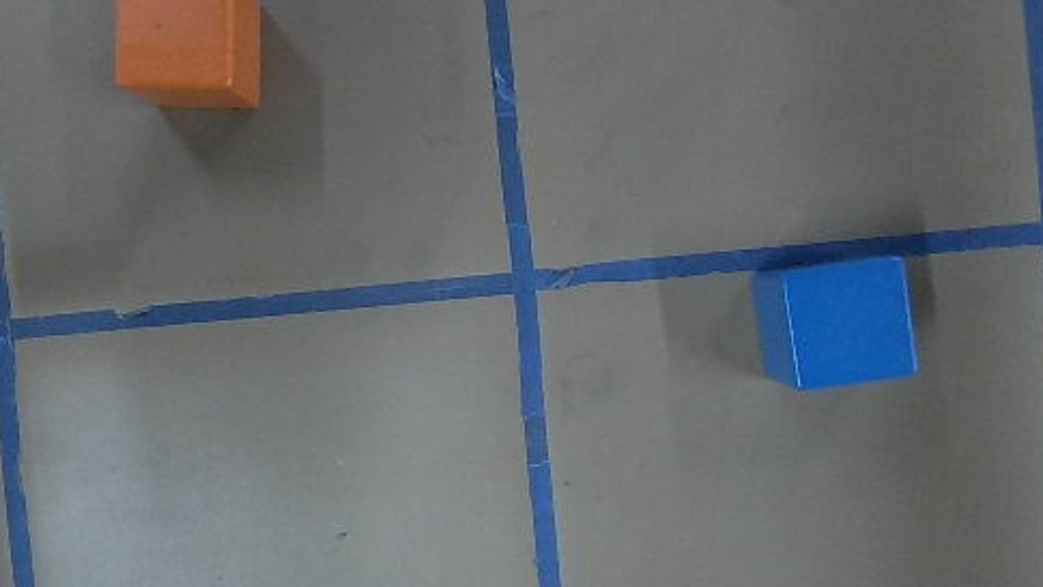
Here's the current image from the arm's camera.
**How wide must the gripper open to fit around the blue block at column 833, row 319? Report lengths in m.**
That'd be about 0.062m.

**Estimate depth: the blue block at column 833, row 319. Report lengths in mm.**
Somewhere near 403mm.

